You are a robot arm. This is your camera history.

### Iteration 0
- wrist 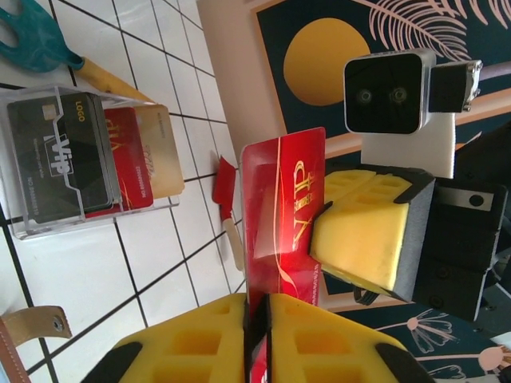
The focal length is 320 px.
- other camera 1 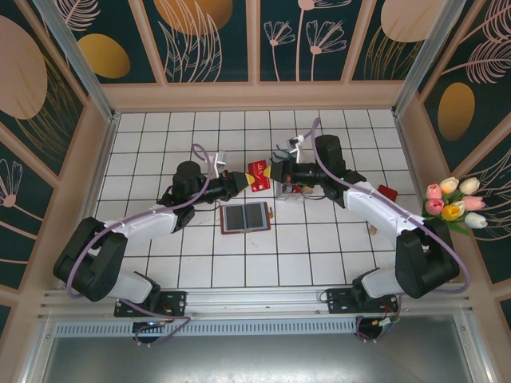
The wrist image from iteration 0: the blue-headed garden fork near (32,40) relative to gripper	Left: 185 millimeters, up: 71 millimeters, forward: 217 millimeters

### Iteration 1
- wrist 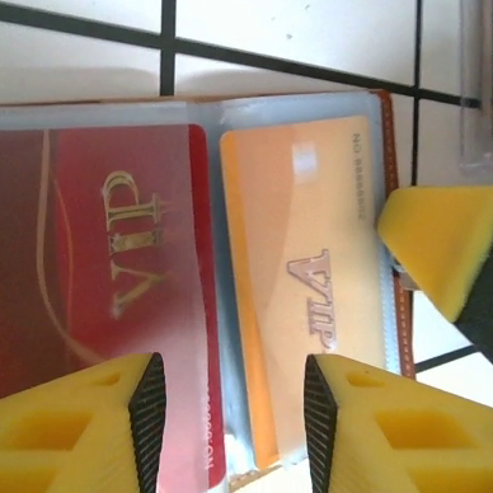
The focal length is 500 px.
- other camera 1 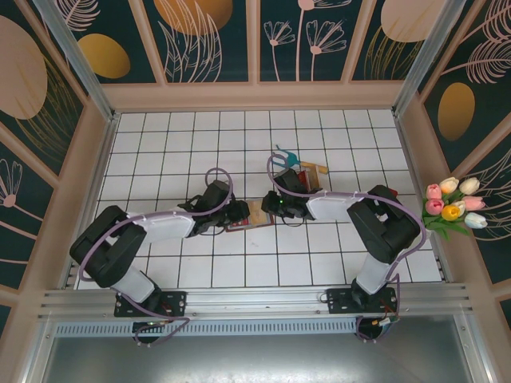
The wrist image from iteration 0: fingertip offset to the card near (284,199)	Right: 7 millimeters, up: 29 millimeters, forward: 14 millimeters
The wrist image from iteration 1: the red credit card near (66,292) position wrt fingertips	Left: 32 millimeters, up: 13 millimeters, forward: 8 millimeters
